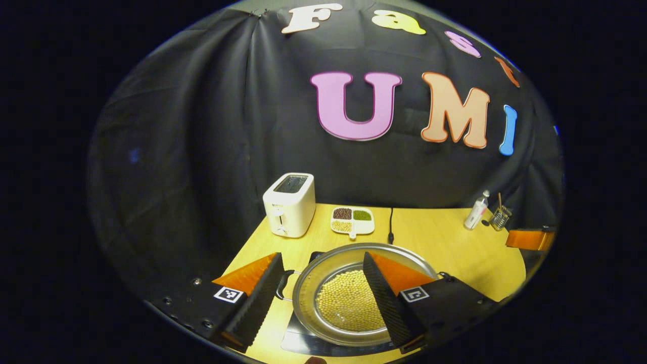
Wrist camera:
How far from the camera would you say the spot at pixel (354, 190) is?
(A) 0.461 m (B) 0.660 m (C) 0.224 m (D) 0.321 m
B

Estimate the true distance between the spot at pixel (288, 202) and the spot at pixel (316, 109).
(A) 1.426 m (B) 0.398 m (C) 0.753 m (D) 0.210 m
B

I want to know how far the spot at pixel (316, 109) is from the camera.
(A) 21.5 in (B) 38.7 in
A

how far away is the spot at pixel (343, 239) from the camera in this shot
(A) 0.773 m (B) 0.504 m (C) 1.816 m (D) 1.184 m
B

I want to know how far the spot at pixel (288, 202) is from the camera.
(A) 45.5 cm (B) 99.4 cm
A

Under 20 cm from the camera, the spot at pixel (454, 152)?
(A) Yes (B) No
B

